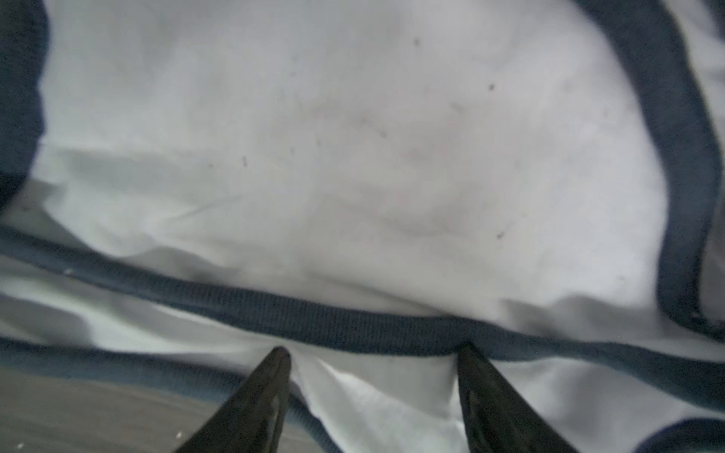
Query: please estimate depth for the point at [318, 127]
Result: 0.078 metres.
Query: What is the distance between the camera and the point at [566, 42]?
Result: 0.068 metres.
Query: How much distance separates the camera from the point at [114, 376]?
Result: 0.097 metres.
Query: Camera-to-point at [126, 238] range?
Result: 0.087 metres.
Query: distance from camera to the point at [444, 393]?
Result: 0.096 metres.
Query: How far is the point at [318, 127] to the point at [482, 104]?
Result: 0.049 metres.
Query: What depth would a depth sensor at the camera report for the point at [482, 104]?
Result: 0.075 metres.
